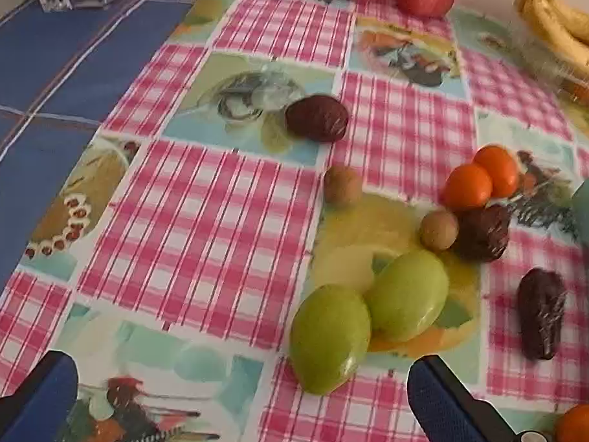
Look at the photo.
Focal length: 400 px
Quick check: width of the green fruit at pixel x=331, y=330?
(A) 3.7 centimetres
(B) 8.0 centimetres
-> A
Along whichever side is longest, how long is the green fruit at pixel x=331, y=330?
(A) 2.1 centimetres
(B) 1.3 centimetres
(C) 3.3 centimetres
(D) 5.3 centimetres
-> D
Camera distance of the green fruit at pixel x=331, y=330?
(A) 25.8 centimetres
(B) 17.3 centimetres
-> B
